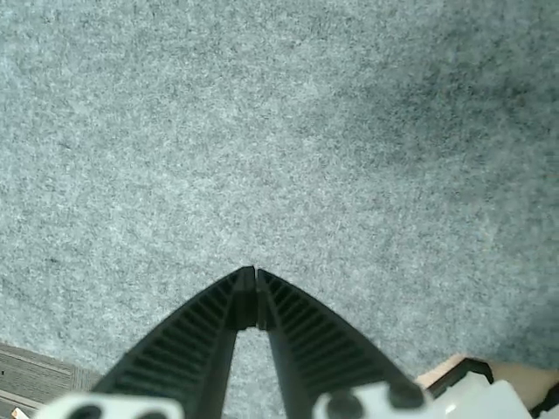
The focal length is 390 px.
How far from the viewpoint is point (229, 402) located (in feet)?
0.91

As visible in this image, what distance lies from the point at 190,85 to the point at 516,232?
0.670 ft

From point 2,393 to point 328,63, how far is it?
153.2 centimetres

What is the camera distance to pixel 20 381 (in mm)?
1230

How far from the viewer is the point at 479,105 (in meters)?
0.21

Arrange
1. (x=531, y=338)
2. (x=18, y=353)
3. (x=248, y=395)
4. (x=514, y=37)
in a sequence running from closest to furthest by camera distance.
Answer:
1. (x=514, y=37)
2. (x=531, y=338)
3. (x=248, y=395)
4. (x=18, y=353)

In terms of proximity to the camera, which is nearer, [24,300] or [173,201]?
[173,201]

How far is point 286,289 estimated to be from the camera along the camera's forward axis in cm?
11.4

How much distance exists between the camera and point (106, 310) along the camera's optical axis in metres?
0.28

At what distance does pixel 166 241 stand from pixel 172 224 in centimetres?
1.2

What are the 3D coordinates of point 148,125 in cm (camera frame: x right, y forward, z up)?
(-8.0, 24.5, 5.3)

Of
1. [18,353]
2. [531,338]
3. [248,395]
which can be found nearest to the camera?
[531,338]

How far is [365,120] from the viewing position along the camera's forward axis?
22.1cm

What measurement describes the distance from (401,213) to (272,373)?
0.449 feet

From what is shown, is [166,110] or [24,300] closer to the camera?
[166,110]

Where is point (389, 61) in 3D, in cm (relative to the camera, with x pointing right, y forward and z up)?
(6.0, 21.3, 8.0)

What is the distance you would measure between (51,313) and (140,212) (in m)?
0.11

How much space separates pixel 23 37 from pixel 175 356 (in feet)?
0.84

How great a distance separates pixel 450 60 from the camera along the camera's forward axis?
207 millimetres

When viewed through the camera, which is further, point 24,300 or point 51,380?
point 51,380

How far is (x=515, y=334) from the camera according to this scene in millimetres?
230

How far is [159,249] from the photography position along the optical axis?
0.26 metres

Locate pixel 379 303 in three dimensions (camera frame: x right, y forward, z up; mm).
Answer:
(62, 242, -57)
